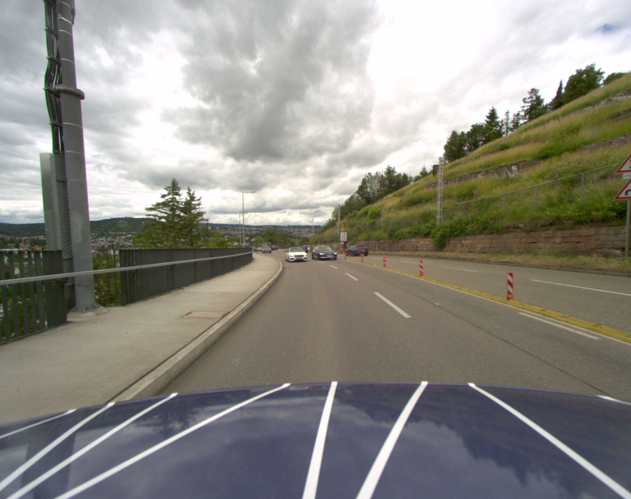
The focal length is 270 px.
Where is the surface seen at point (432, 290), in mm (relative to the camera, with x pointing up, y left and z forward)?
(-1381, -4023, 8768)

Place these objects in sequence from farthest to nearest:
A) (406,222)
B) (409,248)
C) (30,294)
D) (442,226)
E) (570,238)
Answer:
1. (406,222)
2. (409,248)
3. (442,226)
4. (570,238)
5. (30,294)

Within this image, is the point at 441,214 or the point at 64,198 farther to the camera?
the point at 441,214

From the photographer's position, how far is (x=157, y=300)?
7714 millimetres

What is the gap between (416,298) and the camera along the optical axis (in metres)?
7.63

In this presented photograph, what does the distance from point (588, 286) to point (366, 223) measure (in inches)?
1328

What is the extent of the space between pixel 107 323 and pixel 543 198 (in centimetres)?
2097

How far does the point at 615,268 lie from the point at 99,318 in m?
15.9

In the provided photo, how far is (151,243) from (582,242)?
33.3m

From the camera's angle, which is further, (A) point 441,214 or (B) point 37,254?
(A) point 441,214

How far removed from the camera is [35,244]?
5193mm

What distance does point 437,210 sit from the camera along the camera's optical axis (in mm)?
27545

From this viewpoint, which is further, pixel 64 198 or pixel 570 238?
pixel 570 238

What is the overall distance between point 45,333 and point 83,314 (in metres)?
0.88

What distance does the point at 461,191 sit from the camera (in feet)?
91.8

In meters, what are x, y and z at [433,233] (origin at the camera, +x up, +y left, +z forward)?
(1.36, -10.55, 22.90)

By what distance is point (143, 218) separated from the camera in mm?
27556

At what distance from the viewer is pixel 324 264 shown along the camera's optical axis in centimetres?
2270

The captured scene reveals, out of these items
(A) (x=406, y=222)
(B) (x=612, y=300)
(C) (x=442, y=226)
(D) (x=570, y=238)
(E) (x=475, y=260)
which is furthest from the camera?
(A) (x=406, y=222)

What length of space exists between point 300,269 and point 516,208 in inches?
580

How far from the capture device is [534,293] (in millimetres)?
7407

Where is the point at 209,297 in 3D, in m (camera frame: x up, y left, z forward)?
(-1.43, 3.12, 8.29)

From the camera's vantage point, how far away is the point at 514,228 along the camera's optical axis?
1469 cm
